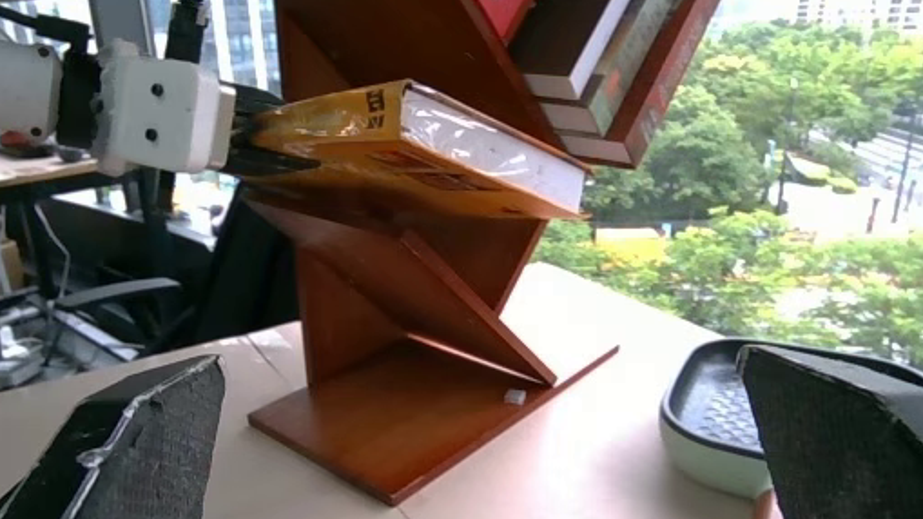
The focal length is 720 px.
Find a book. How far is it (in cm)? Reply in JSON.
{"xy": [399, 146], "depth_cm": 31.5}
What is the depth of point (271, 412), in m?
0.53
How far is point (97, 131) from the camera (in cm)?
34.6
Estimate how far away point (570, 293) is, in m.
0.72
